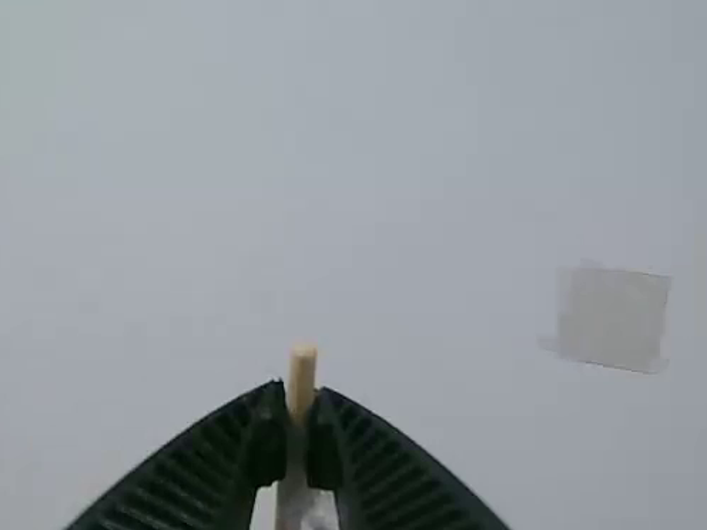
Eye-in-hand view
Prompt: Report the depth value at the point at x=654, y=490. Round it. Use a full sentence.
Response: The distance between the lens and the point at x=654, y=490 is 38 centimeters.

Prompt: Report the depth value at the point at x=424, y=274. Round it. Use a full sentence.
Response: The distance between the lens and the point at x=424, y=274 is 41 centimeters.

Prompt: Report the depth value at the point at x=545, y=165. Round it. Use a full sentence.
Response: The distance between the lens and the point at x=545, y=165 is 39 centimeters.

